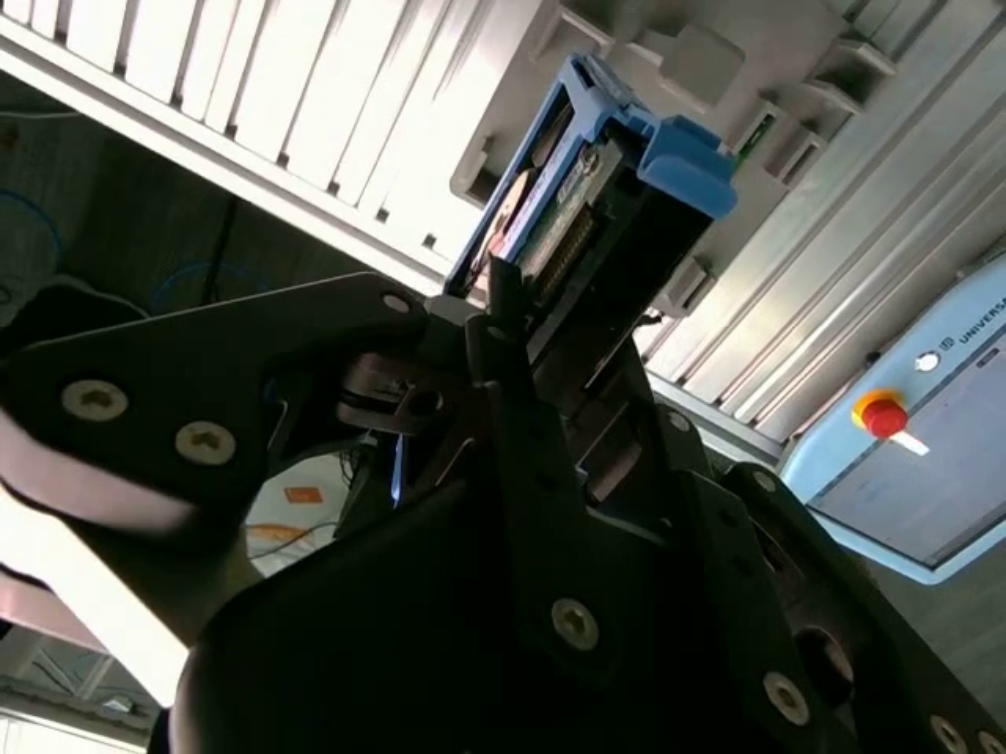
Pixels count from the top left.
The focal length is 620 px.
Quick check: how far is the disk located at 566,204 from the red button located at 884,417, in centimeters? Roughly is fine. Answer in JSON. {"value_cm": 42}
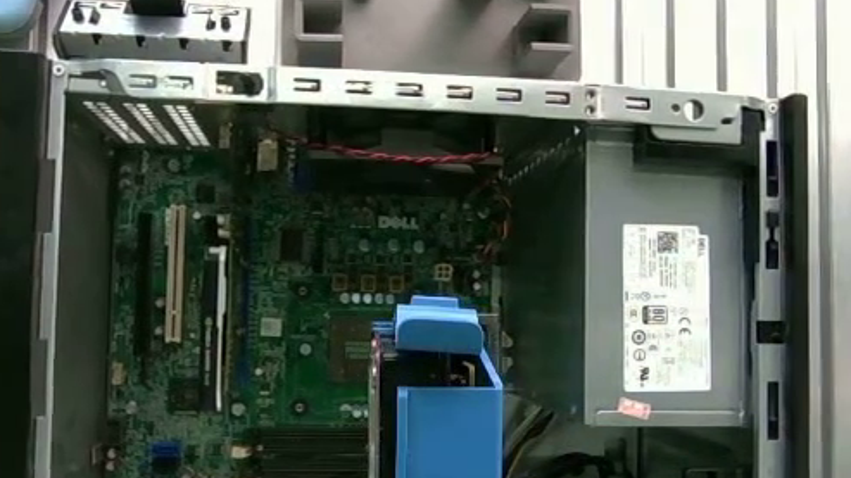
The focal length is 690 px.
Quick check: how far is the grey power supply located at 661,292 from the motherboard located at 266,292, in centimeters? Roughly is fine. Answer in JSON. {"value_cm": 24}
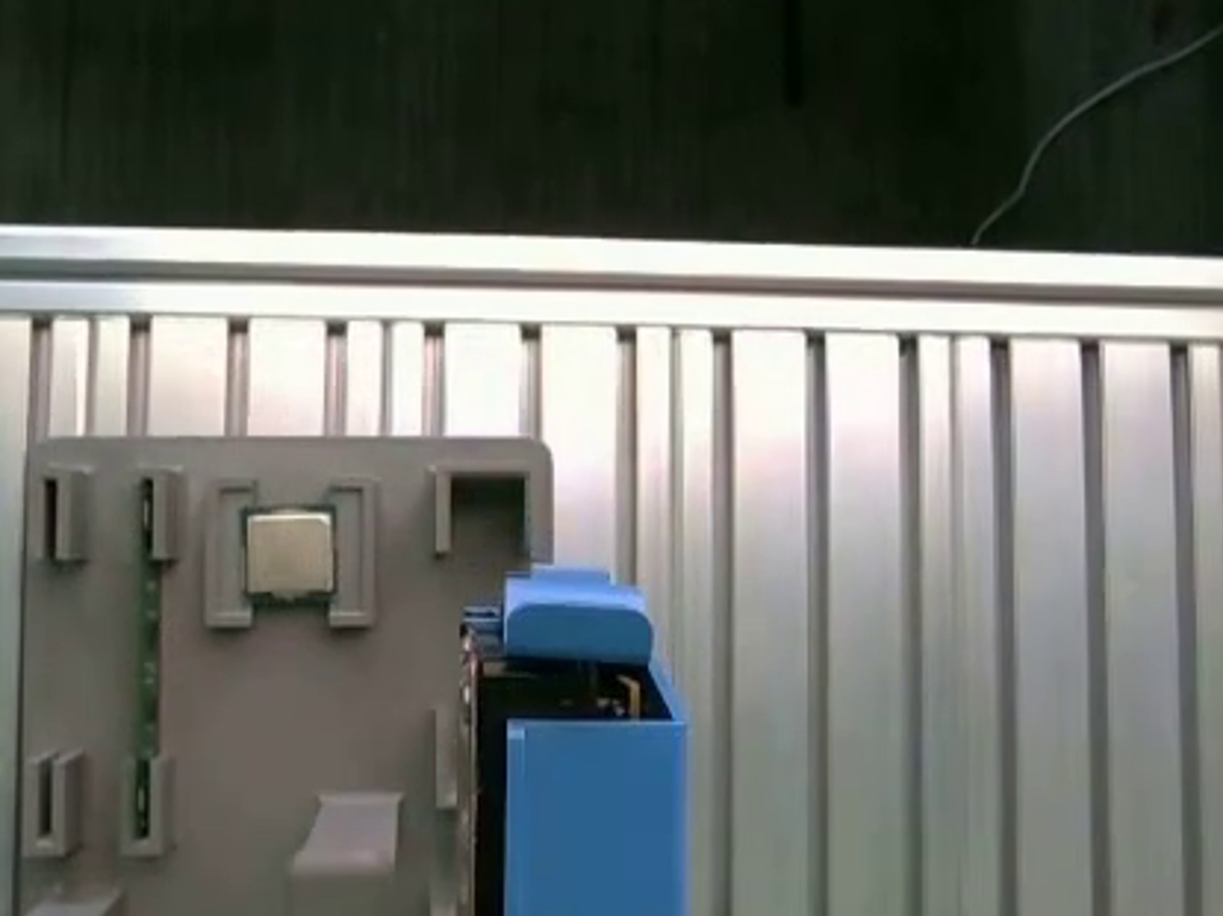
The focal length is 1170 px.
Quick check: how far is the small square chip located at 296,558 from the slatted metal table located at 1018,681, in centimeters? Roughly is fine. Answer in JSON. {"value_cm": 30}
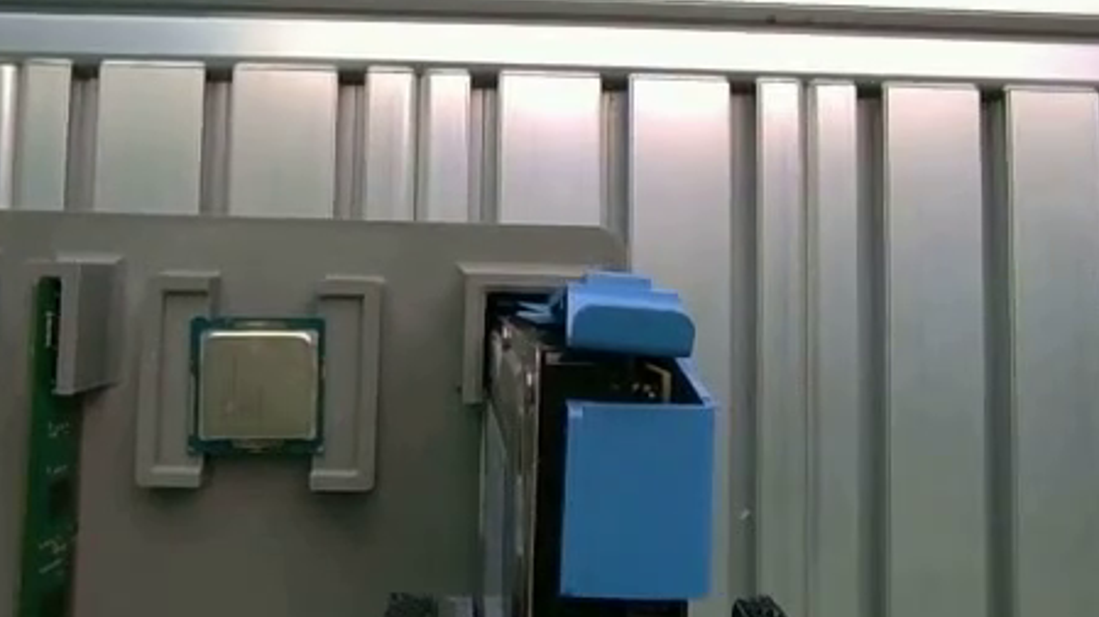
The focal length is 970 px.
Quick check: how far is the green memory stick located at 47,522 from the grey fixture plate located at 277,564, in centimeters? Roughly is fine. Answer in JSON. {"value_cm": 6}
